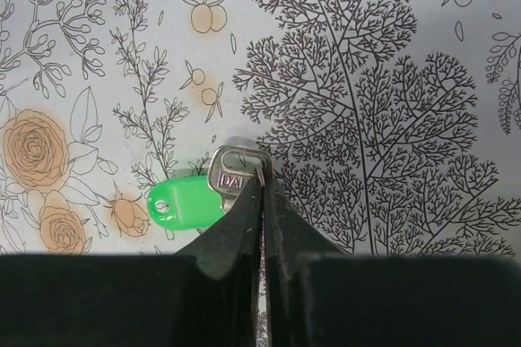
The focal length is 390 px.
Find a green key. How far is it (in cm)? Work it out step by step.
Pixel: (184, 202)
Opposite edges: (182, 178), (187, 228)
Size in pixels = sqrt((187 - 182)^2 + (228 - 178)^2) = 50 px
Real size ≈ 2.1 cm
Distance from the camera = focal length * real size / size in pixels = 390 * 2.1 / 50 = 16.4 cm
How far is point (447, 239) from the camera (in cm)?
14.1
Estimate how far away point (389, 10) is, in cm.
13.4
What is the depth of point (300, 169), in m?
0.150
